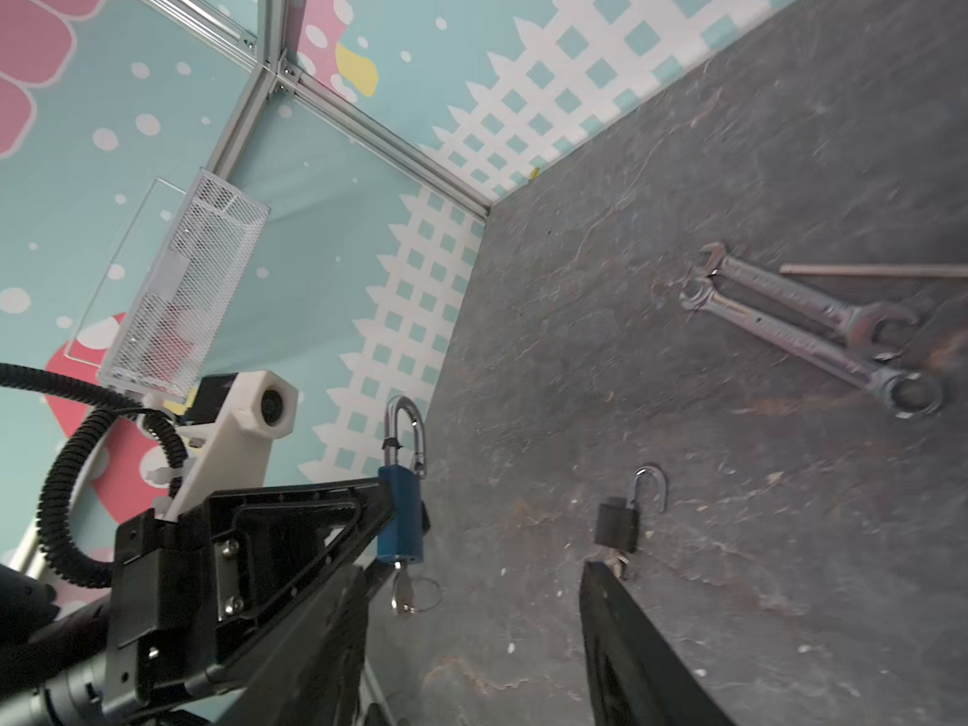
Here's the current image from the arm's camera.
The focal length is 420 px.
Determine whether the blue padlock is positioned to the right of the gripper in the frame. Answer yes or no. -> no
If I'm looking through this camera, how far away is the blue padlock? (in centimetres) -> Close to 17.4 centimeters.
